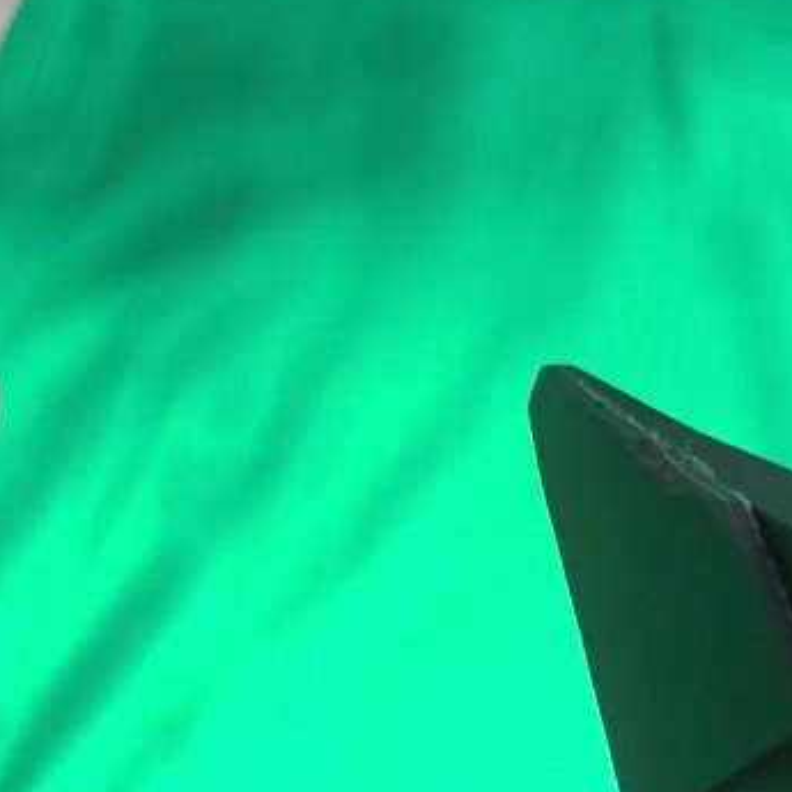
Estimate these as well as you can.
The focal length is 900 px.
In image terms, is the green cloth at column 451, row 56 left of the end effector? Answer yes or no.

no

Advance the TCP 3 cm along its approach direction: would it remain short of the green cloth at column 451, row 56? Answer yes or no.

yes

